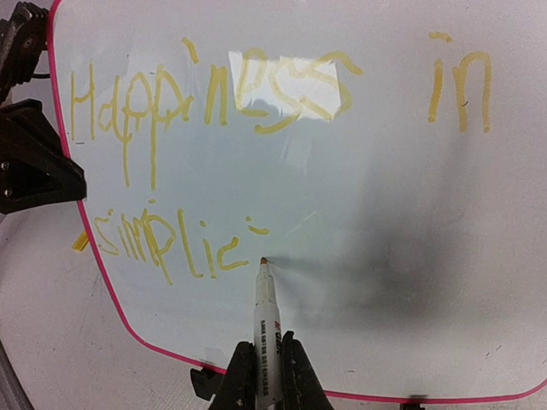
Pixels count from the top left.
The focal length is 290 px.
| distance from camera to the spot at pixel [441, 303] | 4.8 in |
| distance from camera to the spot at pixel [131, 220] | 6.5 in |
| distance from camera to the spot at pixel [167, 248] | 6.4 in |
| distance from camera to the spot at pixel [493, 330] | 4.6 in |
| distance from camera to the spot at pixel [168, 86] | 4.8 in |
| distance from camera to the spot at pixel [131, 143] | 5.6 in |
